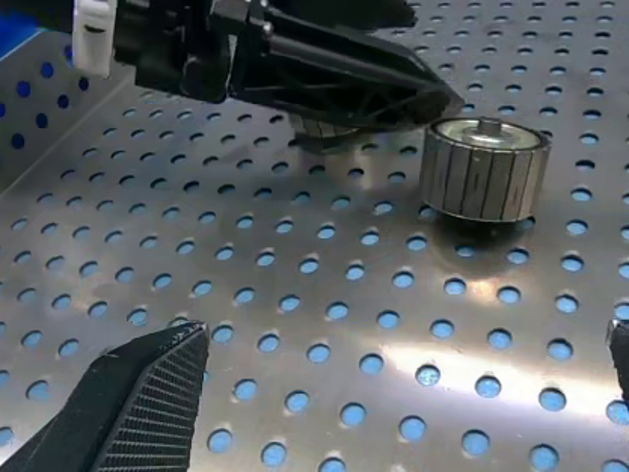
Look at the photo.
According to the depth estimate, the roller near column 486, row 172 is 18 cm from the camera.
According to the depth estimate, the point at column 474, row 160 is 17 cm from the camera.
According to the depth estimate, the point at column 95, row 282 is 21 cm from the camera.
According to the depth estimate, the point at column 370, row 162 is 23 cm from the camera.
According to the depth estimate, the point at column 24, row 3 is 18 cm from the camera.
